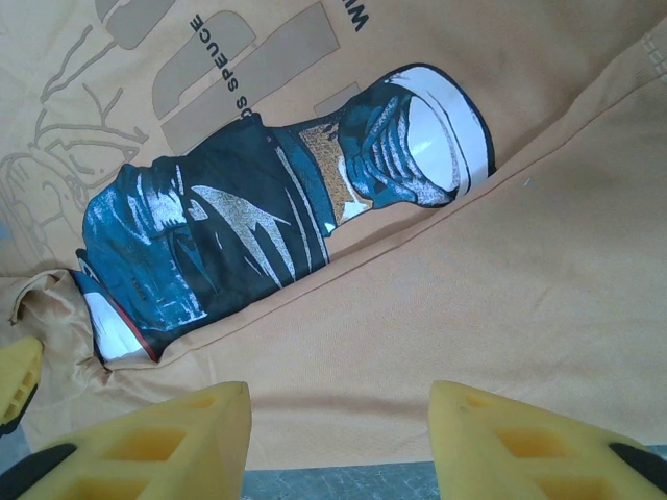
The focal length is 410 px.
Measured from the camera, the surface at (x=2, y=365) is 30 centimeters away.
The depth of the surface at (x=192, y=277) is 22 centimeters.
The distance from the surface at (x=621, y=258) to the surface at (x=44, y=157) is 30 centimeters.
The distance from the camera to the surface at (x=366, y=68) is 14 centimeters.
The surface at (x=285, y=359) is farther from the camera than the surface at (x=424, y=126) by 7 centimeters.
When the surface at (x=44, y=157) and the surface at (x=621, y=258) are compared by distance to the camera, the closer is the surface at (x=621, y=258).
